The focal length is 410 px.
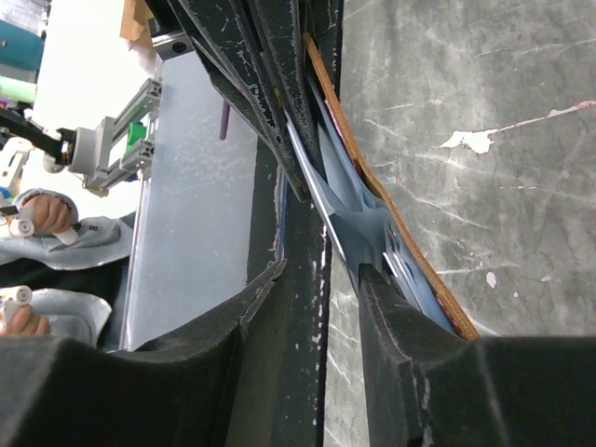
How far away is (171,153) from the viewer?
680mm

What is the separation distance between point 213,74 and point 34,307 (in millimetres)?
990

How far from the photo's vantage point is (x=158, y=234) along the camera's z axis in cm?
67.0

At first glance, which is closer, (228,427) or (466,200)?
(228,427)

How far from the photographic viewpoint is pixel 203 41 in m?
0.163

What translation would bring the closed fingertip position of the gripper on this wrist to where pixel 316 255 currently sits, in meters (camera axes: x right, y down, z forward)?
(0.007, 0.009, 0.187)

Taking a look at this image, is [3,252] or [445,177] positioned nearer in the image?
[445,177]

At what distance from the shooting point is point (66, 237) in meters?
0.957

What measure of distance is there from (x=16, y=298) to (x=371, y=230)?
1042 millimetres

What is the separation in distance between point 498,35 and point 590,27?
51mm

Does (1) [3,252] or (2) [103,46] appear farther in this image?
(2) [103,46]

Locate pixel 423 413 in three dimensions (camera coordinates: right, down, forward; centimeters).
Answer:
(1.7, 2.5, 5.2)

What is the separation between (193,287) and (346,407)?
29.7 cm

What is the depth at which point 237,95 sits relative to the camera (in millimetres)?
174

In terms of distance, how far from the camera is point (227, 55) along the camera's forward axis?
133 millimetres

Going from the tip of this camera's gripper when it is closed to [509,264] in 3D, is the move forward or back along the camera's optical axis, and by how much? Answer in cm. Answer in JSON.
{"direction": "forward", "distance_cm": 5.4}

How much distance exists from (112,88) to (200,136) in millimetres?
2252

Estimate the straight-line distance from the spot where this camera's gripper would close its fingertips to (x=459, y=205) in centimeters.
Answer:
12.4

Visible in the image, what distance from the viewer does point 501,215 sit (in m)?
0.211

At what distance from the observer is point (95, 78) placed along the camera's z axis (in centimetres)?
247.0

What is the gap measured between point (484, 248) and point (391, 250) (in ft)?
0.402

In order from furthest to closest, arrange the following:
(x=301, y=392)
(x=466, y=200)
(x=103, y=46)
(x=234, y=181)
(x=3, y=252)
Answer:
(x=103, y=46)
(x=3, y=252)
(x=234, y=181)
(x=301, y=392)
(x=466, y=200)

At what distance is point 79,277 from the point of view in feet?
3.419

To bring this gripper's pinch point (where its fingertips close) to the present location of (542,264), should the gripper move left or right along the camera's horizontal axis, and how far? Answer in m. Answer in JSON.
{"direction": "right", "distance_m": 0.113}

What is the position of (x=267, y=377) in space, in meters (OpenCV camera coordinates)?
(-0.009, 0.046, 0.123)

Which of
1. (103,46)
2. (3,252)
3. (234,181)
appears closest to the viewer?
(234,181)

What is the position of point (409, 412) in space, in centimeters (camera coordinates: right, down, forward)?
(1.6, 2.7, 5.7)
